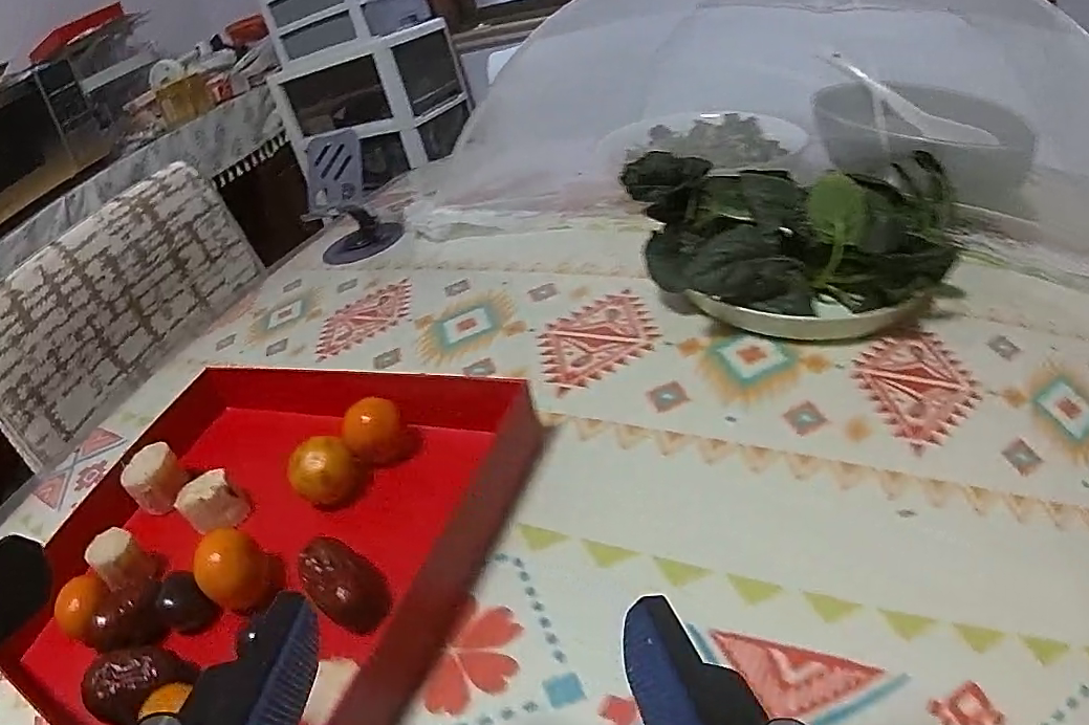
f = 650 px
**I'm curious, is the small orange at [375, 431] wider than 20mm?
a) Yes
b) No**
a) Yes

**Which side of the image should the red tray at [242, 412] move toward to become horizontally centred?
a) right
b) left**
a) right

